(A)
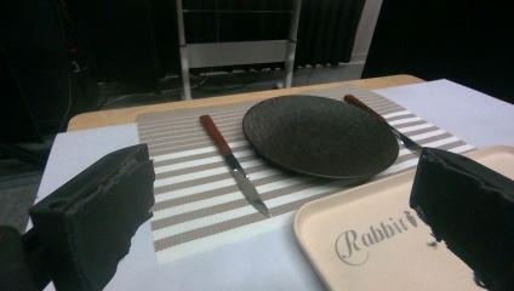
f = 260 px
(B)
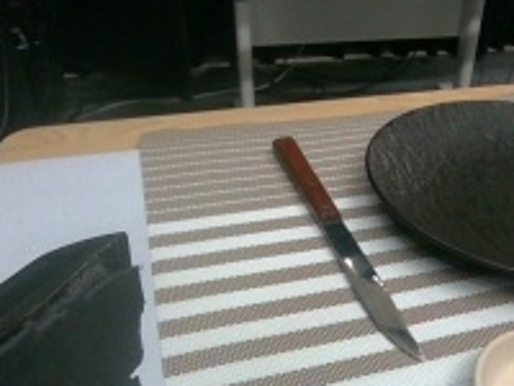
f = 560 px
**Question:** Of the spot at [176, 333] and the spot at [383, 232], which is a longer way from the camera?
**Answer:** spot at [383, 232]

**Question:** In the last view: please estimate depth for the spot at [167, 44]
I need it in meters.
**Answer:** 1.714

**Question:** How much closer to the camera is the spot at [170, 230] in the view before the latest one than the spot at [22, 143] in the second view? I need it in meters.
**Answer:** 0.231

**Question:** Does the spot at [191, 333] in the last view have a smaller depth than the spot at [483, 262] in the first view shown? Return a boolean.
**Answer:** false

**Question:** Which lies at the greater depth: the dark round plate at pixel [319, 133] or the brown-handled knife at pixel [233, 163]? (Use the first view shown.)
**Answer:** dark round plate

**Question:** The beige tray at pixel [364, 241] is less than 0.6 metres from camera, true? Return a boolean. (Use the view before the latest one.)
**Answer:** true

